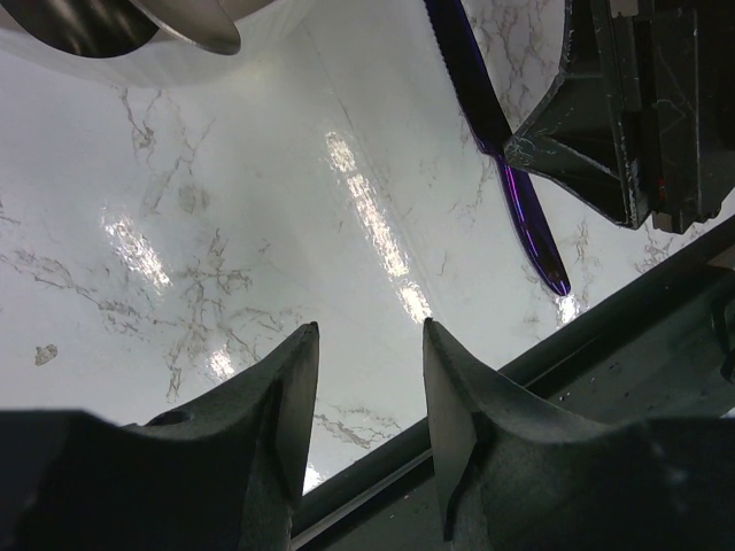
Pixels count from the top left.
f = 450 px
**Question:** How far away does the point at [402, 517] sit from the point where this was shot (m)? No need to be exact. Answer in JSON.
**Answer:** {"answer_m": 0.27}

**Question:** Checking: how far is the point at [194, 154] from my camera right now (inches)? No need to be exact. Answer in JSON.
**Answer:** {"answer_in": 8}

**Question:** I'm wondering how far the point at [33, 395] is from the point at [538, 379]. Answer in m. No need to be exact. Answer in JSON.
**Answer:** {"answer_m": 0.27}

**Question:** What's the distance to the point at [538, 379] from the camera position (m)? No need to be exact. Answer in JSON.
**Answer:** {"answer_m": 0.29}

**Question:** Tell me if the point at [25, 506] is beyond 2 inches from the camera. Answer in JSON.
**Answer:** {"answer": false}

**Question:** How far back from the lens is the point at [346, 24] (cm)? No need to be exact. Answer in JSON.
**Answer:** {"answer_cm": 20}

